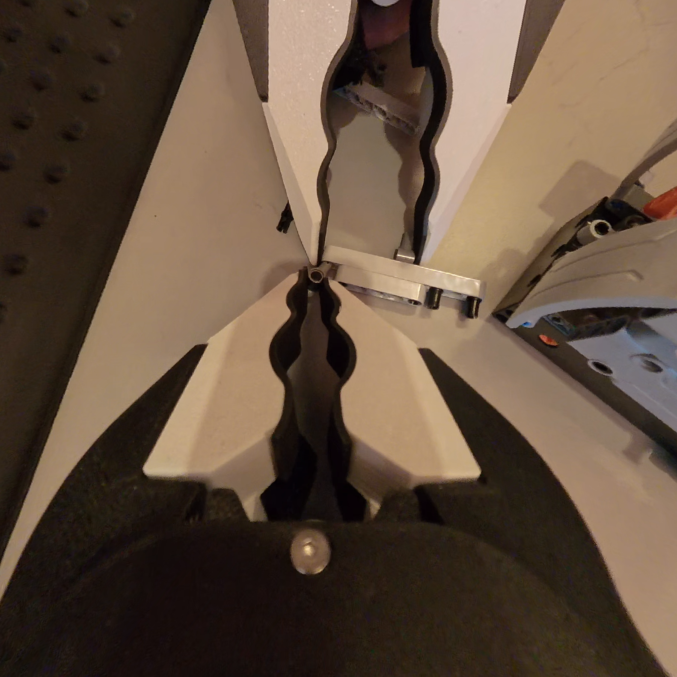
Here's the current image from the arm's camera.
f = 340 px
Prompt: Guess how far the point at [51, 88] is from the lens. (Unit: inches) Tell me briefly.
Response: Along the camera's viewing axis, the point at [51, 88] is 5.6 inches out.

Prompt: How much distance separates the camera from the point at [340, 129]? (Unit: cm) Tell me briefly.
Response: The depth of the point at [340, 129] is 16.6 centimeters.

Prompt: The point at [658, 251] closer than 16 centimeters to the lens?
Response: Yep

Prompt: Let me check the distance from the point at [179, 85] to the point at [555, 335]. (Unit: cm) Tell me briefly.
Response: The distance separating the point at [179, 85] and the point at [555, 335] is roughly 21.4 centimeters.

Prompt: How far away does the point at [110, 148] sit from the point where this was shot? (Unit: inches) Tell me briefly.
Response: From where the picture was taken, the point at [110, 148] is about 5.7 inches away.

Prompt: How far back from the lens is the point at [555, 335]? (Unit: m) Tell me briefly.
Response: From the lens, the point at [555, 335] is about 0.135 meters away.

